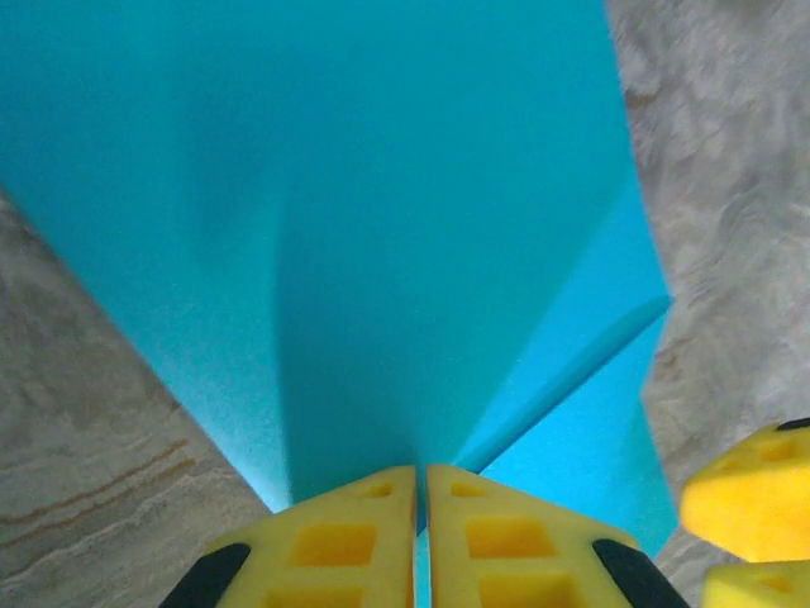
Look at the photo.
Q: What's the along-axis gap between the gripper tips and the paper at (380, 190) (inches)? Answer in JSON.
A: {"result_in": 0.5}
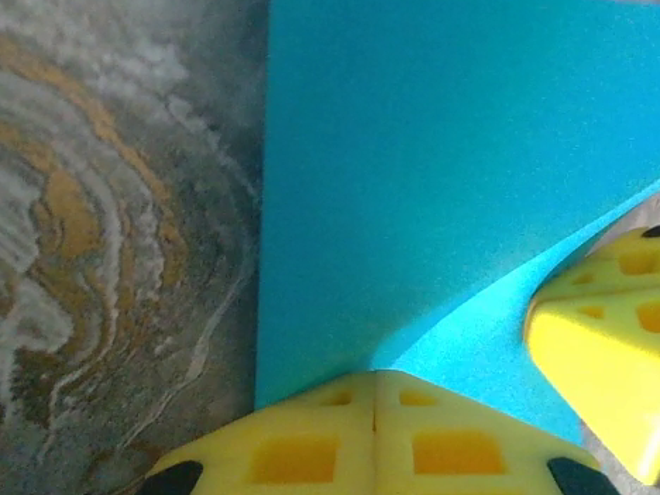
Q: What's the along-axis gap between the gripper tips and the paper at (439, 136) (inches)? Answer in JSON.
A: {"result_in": 0.6}
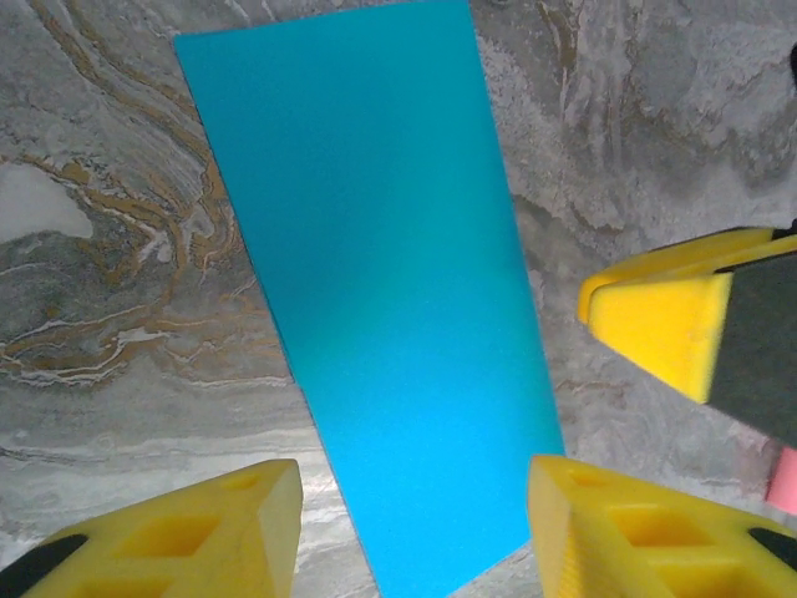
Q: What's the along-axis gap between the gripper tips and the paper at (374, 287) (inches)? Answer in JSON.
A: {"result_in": 2.9}
